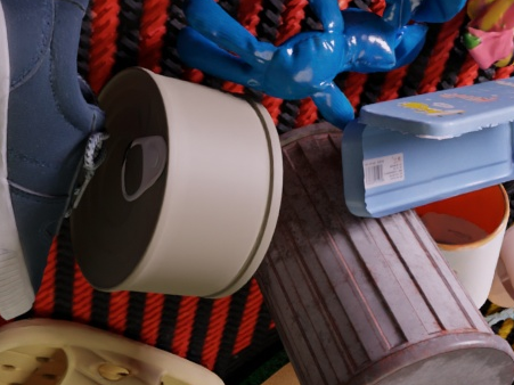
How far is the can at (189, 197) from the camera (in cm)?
60.7
